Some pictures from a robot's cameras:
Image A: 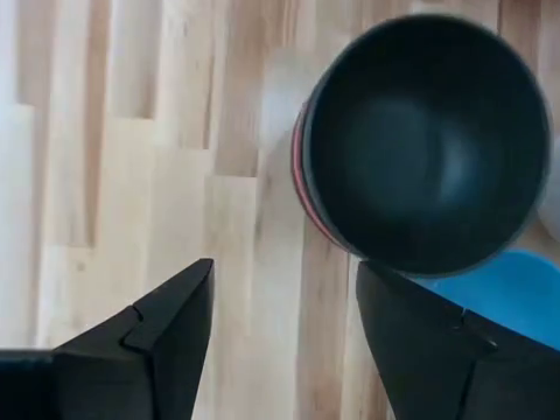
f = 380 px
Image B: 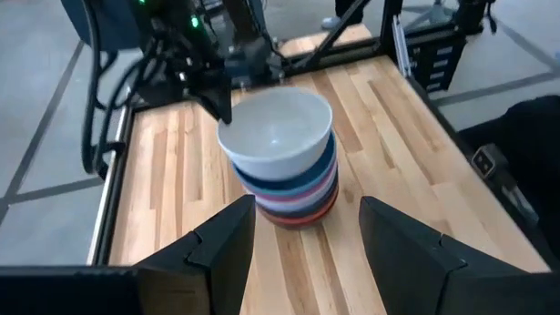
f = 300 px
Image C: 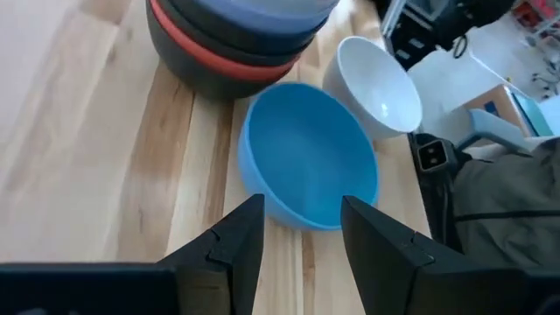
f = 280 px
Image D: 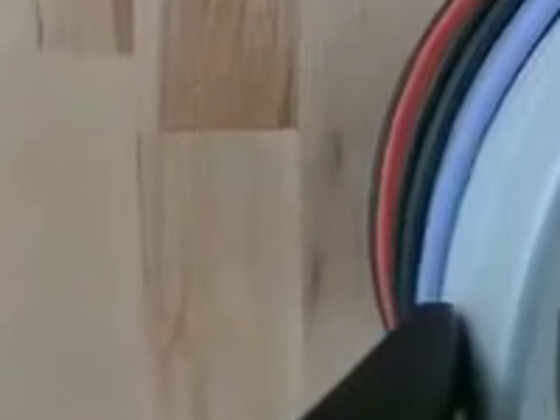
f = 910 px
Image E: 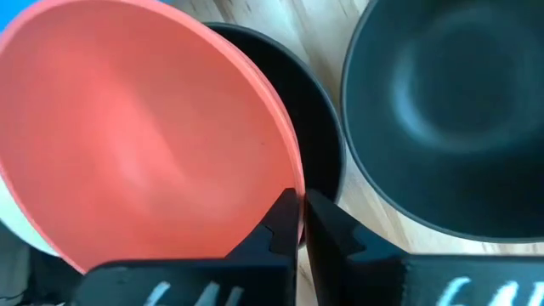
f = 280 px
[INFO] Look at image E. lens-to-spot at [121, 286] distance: 1.4 in
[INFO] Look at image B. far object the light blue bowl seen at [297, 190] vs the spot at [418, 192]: the spot at [418, 192]
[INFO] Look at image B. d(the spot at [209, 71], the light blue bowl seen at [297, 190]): 7.2 in
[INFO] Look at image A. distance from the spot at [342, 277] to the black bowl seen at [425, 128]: 5.8 in
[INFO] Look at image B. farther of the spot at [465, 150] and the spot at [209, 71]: the spot at [465, 150]
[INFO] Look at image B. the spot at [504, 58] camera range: 83.5 in
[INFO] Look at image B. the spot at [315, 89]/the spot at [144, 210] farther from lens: the spot at [315, 89]
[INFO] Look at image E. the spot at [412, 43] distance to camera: 7.1 in
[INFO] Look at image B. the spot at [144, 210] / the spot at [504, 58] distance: 101.9 in
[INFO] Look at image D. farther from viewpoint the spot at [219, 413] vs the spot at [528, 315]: the spot at [219, 413]
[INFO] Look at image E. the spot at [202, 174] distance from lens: 5.7 in
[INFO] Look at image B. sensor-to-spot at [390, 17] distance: 29.8 in
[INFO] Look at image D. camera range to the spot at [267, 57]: 10.2 in
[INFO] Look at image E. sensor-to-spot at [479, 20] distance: 6.7 in
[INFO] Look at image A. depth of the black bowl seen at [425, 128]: 11.3 in
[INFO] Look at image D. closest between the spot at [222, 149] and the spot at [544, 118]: the spot at [544, 118]
